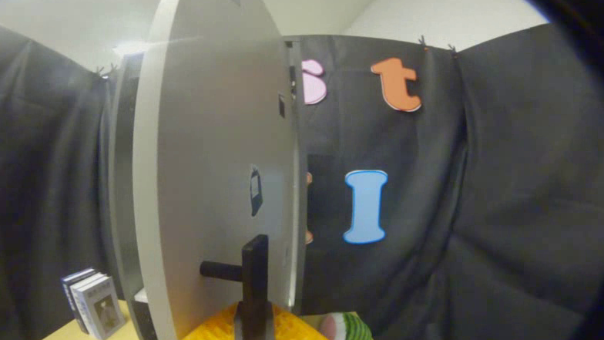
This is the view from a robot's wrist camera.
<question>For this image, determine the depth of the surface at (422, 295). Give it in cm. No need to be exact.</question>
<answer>About 85 centimetres</answer>
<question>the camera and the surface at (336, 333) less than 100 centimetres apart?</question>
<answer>Yes</answer>
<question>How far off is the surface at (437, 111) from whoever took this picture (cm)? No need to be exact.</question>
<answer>About 82 centimetres</answer>
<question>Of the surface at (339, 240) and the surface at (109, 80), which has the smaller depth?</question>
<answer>The surface at (339, 240)</answer>
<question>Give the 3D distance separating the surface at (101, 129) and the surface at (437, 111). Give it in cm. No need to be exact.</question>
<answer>About 145 centimetres</answer>
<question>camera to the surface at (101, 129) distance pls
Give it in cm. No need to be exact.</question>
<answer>About 92 centimetres</answer>
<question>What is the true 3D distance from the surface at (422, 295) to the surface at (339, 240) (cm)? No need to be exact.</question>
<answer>About 50 centimetres</answer>
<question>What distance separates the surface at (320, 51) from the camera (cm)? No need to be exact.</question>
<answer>About 86 centimetres</answer>
